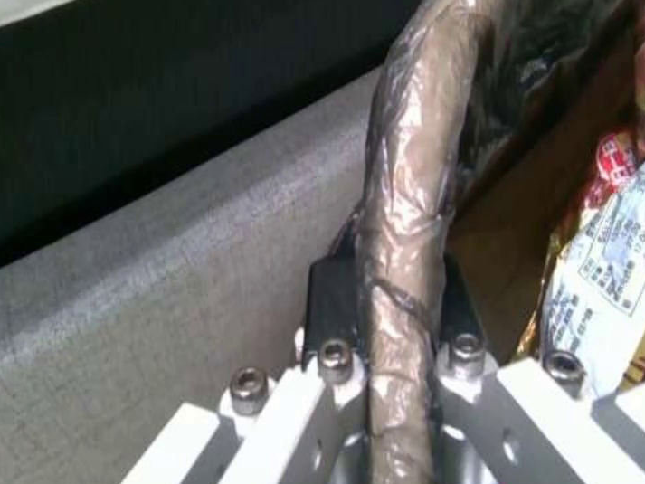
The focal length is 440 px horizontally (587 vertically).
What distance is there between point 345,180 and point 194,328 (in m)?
0.115

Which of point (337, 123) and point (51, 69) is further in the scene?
point (337, 123)

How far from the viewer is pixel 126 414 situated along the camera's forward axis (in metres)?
0.253

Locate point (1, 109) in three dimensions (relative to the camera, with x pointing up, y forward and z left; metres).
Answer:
(0.039, 0.175, 0.125)

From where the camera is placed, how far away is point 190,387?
0.284 m

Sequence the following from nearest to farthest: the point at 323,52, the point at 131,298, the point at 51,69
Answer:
the point at 51,69
the point at 131,298
the point at 323,52

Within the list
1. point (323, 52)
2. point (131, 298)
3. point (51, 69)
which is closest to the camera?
point (51, 69)

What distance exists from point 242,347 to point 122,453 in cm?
8.5

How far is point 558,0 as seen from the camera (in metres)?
0.127

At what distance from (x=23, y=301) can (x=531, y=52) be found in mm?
226

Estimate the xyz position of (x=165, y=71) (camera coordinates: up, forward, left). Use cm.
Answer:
(6.0, 20.6, 7.2)

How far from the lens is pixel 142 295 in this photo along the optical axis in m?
0.223

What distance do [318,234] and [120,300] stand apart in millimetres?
127

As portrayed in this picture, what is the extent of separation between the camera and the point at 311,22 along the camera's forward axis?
24.4 centimetres

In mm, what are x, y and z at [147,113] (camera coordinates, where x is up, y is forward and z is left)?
(47, 217, 85)

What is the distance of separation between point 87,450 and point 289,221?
0.147 metres

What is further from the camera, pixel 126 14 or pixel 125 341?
pixel 125 341

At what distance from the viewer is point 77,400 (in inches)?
8.87

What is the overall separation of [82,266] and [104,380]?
1.84 inches

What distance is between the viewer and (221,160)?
0.809ft

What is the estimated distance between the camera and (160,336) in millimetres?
242

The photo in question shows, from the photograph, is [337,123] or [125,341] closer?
[125,341]

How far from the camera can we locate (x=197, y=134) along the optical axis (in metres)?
0.239
